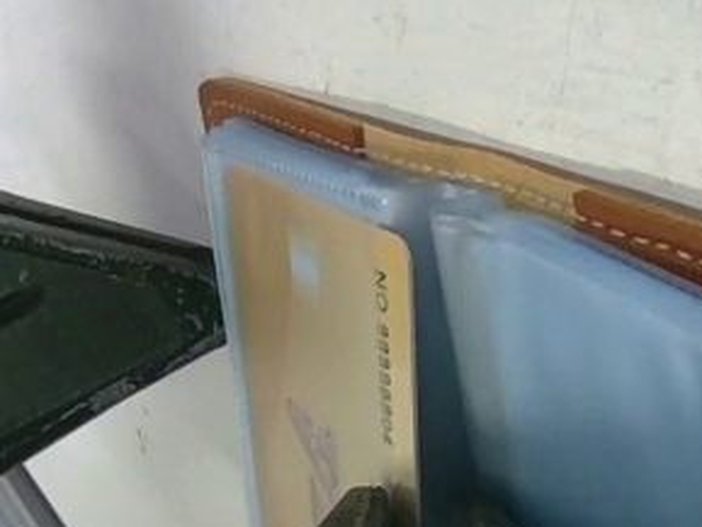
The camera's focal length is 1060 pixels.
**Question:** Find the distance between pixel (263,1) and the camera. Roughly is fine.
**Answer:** Pixel (263,1) sits about 17 cm away.

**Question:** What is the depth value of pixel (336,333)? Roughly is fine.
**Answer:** I'd estimate 15 cm.

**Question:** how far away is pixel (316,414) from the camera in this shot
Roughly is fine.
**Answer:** Depth: 16 cm.

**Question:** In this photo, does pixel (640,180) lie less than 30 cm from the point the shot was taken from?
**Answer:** Yes.

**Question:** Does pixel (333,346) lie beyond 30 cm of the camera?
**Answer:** No.

